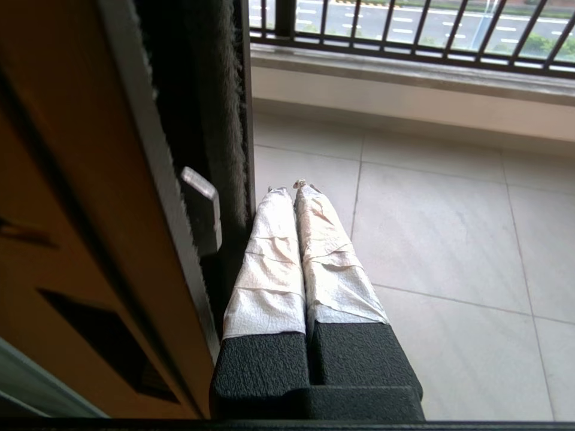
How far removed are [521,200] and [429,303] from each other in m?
0.657

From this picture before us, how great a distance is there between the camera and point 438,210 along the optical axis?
1.562 metres

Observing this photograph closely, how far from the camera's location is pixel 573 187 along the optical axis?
1.674 m

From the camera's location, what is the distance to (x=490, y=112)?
5.611 ft

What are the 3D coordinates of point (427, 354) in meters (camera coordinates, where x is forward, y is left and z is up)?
(1.205, -0.424, -0.423)

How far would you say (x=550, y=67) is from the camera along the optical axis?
1.623 meters

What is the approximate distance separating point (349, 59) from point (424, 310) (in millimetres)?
1057

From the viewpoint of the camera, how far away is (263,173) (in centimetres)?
156.4

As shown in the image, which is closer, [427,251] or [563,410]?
[563,410]

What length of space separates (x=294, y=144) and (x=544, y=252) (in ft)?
3.427

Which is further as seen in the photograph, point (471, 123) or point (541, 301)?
point (471, 123)

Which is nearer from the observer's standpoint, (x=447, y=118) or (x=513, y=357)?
(x=513, y=357)

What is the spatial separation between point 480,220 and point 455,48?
0.710m

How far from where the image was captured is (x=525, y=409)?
112.2cm

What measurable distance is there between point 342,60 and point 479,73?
0.552 m

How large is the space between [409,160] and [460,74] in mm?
393

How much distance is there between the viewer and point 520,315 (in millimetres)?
1301

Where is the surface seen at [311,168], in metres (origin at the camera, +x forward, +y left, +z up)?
(1.671, -0.096, 0.196)

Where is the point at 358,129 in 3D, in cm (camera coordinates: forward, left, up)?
(183.6, -32.2, 39.4)

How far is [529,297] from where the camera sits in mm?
1346

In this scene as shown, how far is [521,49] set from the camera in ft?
5.207
